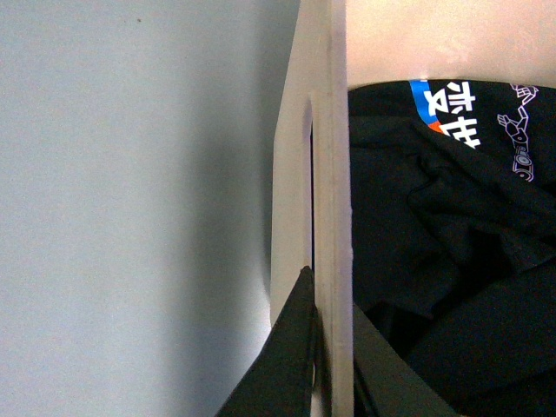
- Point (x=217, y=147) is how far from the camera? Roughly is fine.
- It's about 28 centimeters away.
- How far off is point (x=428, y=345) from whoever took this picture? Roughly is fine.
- 22 centimeters.
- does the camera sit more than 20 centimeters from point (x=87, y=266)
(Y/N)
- Y.
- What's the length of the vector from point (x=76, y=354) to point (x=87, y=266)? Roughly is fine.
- I'd say 7 centimeters.
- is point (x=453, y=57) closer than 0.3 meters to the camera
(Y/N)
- Y.
